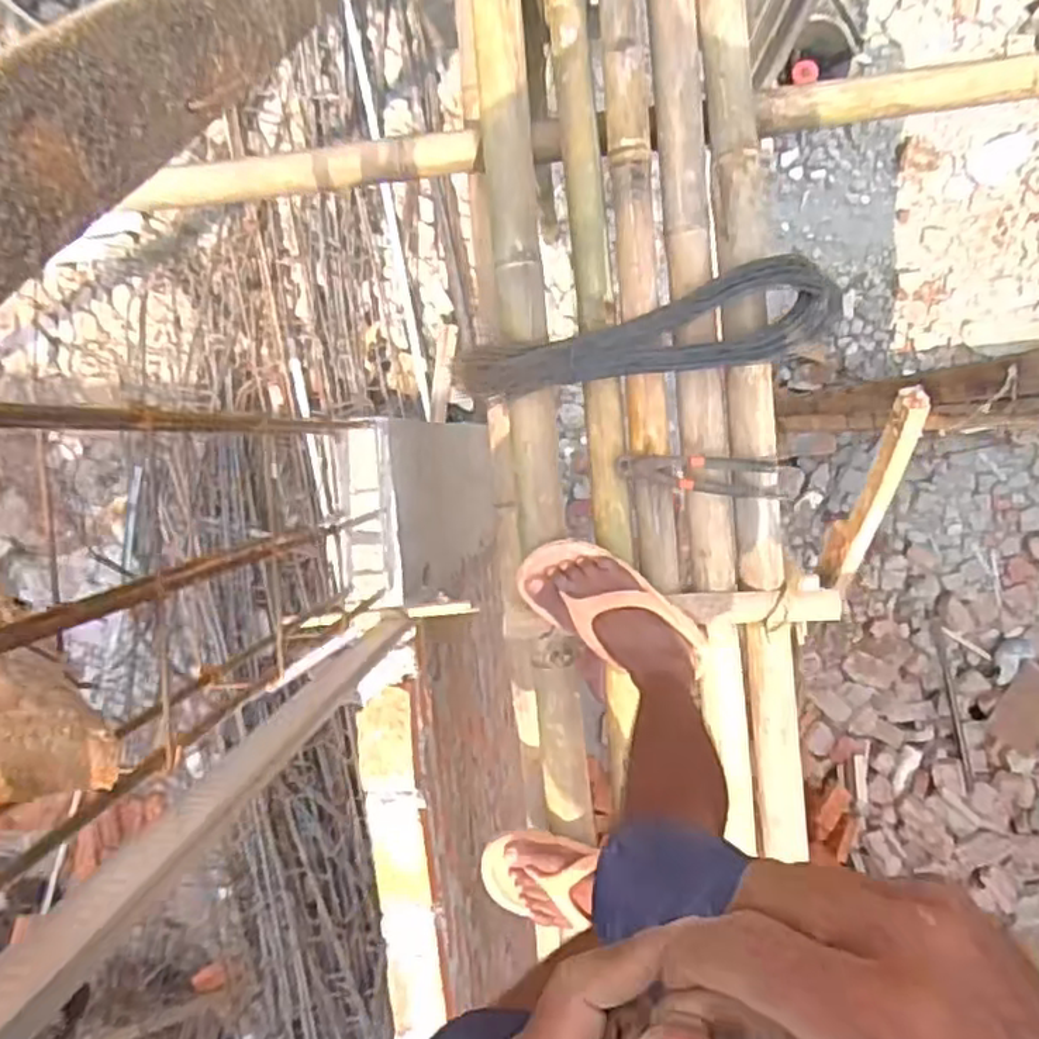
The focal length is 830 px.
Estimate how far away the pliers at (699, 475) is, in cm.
102.7
